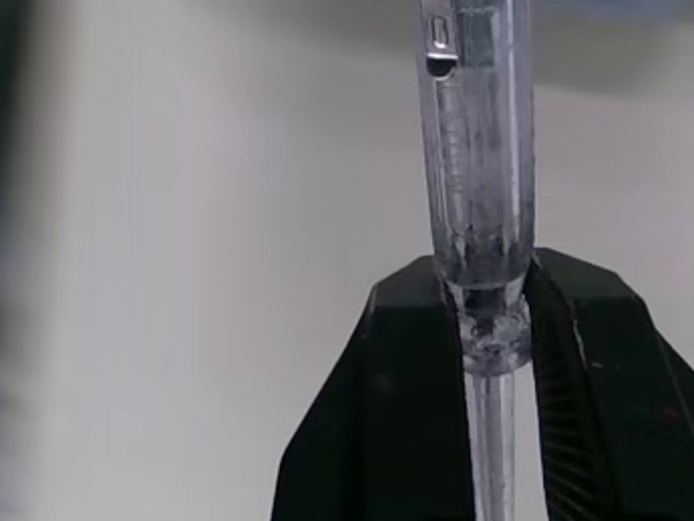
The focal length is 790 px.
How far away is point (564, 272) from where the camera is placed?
84 mm

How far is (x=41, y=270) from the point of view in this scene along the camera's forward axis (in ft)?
0.645

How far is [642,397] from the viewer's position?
6.5 cm

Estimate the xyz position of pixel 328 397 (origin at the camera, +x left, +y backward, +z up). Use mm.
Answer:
(2, -73, -12)

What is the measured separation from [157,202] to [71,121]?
2.8cm

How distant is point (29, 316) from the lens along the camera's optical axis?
199mm

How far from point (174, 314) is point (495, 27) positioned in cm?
13.3

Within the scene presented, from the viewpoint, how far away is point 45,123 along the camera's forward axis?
7.49 inches

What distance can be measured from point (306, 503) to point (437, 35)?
0.047 m

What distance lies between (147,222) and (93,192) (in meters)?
0.015

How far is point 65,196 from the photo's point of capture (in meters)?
0.192

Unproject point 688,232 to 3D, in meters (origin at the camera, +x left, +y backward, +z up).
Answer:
(-0.077, -0.170, 0.006)

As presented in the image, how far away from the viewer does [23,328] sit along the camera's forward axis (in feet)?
0.656

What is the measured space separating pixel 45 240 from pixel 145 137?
1.43 inches

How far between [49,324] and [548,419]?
0.149 metres

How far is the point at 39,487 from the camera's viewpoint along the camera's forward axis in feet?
0.673

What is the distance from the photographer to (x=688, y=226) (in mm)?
170

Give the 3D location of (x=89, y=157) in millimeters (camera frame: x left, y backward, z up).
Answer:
(61, -189, 25)
